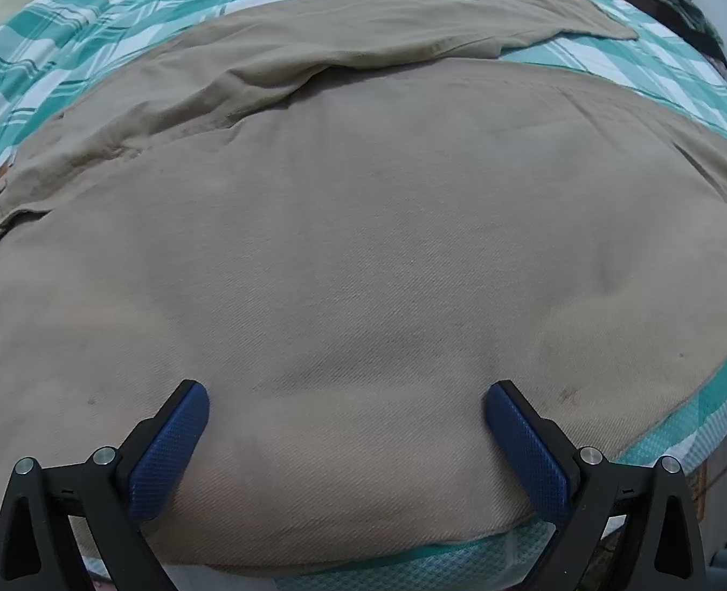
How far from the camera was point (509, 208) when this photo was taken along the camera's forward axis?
4.88 inches

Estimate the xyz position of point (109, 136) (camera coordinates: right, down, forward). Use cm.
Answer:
(-16.2, -10.3, 14.9)

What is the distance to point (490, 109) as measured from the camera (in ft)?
0.521

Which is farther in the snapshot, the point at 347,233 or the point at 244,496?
the point at 347,233

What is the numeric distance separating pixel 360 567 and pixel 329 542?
13mm

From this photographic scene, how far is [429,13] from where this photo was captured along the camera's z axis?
0.233m

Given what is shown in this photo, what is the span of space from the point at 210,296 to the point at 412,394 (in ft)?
0.248

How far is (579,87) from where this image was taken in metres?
0.177

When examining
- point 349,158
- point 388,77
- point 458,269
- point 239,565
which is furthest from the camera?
point 388,77

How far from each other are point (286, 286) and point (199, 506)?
0.262 feet

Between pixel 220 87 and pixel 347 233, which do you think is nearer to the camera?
pixel 347 233

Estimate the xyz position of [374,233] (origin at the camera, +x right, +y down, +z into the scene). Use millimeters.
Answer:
(4, -23, 122)

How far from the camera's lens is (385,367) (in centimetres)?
10.1

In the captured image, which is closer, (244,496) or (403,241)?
(244,496)

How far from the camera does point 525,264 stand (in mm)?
112

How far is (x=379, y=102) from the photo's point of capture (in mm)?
163

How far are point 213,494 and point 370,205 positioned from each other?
0.388ft

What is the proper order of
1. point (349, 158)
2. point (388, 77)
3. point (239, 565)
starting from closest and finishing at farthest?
point (239, 565)
point (349, 158)
point (388, 77)

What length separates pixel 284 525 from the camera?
7.7 cm

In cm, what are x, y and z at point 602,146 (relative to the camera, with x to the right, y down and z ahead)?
(14.4, -8.7, 14.5)

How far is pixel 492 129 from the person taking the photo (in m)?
0.151

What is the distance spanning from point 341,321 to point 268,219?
54 millimetres

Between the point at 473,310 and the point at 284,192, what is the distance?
9.0 cm
